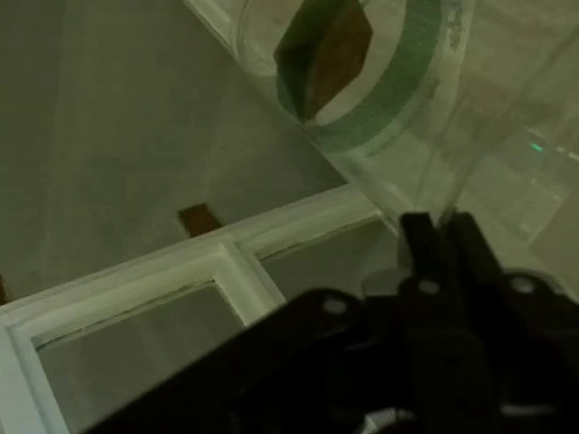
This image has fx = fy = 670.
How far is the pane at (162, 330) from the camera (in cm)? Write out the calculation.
Actual size: about 10.1 cm
Endpoints: (54, 393), (222, 296)
Apparent size = sqrt((222 - 54)^2 + (393 - 296)^2) = 194 px
Depth = focal length * actual size / apparent size = 670 * 10.1 / 194 = 34.9 cm
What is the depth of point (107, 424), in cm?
9.1
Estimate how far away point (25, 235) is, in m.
0.42
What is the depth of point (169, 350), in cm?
36.5
